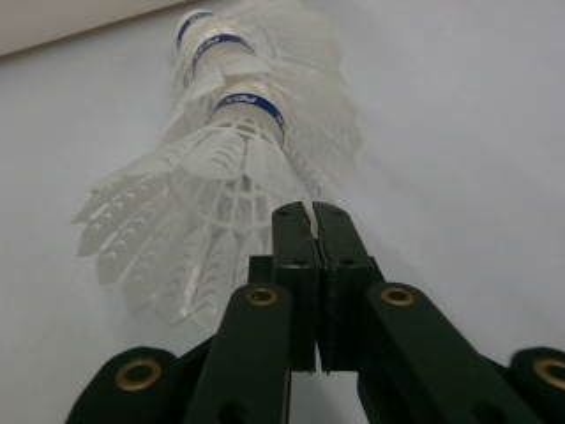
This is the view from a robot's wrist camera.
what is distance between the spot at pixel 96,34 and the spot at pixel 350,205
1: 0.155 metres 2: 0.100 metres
1
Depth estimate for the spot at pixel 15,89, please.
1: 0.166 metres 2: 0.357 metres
1
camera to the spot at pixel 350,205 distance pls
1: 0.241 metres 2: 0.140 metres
2
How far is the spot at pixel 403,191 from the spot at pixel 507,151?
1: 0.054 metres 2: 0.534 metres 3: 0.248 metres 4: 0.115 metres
1
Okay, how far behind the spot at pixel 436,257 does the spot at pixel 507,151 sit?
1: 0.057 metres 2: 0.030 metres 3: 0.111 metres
2
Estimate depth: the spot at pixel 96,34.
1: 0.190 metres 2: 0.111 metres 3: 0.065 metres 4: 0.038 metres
1
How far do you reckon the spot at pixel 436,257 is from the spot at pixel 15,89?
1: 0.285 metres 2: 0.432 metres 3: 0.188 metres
3
